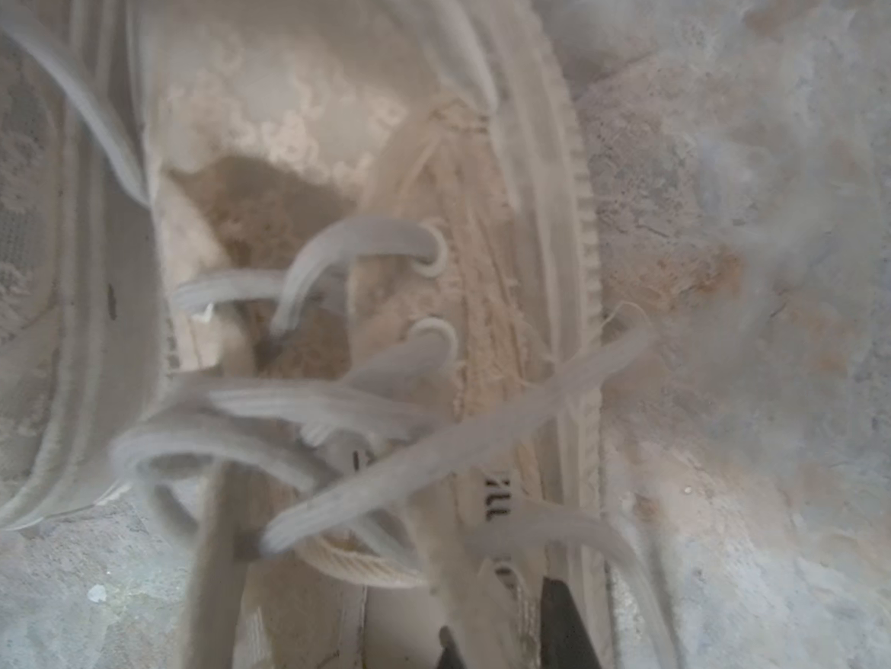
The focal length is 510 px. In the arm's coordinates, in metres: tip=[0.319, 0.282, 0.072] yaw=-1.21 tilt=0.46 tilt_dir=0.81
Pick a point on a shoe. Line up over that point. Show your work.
Shoe: at (302, 4)
Spot straight below the gripper: (560, 485)
Offset right in the image: about -0.050 m
Offset up in the image: about 0.110 m
Image right, in the arm's axes = (cos(yaw), sin(yaw)) = (cos(-1.21), sin(-1.21)) = (0.353, -0.936)
Image up, in the arm's axes = (-sin(yaw), cos(yaw)) = (0.936, 0.353)
Move = offset right * image right + offset up * image up = -0.050 * (0.353, -0.936) + 0.110 * (0.936, 0.353) = (0.085, 0.086) m
Target = tip + move = (0.319, 0.282) + (0.085, 0.086) = (0.404, 0.368) m
Length of the move = sqrt(0.085^2 + 0.086^2) = 0.121 m
Lined up already (within 0.02 m)? 0.121 >= 0.02, so no
